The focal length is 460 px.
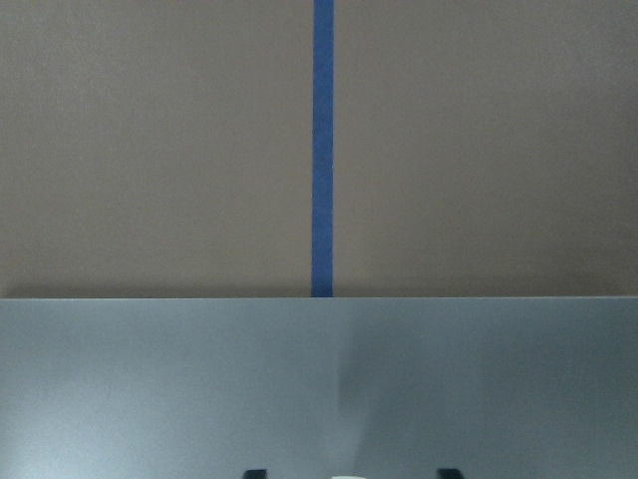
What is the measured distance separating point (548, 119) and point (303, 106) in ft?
0.39

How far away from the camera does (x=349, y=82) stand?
22.8 cm

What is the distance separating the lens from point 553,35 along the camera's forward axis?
230mm

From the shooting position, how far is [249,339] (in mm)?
206

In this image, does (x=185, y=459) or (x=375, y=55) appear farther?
(x=375, y=55)

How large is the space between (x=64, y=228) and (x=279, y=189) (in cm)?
10.4

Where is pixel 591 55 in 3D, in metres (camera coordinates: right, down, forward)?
(0.135, -0.093, 0.229)

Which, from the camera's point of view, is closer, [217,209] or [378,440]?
[378,440]

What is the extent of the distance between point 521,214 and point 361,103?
0.09 meters

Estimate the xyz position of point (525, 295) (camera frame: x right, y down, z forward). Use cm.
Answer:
(9.6, 2.5, 21.5)

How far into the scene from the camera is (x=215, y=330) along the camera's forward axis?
0.21 m

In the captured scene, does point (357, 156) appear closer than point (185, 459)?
No

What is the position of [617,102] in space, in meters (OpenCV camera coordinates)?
(0.146, -0.068, 0.226)

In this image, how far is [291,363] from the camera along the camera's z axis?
204 mm

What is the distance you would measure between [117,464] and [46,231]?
0.367ft

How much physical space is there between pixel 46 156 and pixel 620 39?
0.29 metres

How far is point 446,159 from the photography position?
0.22m

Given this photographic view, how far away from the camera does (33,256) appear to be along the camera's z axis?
219 millimetres

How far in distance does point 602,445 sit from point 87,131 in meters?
0.28

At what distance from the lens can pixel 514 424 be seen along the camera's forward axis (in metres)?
0.20

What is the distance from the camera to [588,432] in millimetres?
199
